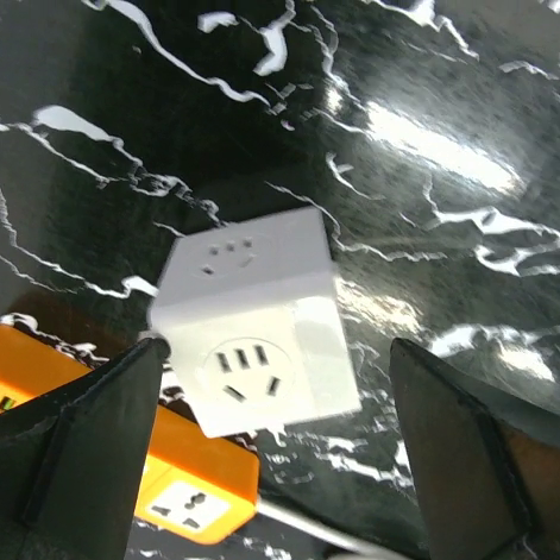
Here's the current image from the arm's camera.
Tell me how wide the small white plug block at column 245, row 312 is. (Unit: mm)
55 mm.
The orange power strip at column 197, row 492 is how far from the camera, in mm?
235 mm.
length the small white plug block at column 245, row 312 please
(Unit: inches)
3.1 in.
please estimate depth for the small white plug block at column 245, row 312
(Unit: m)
0.143 m.
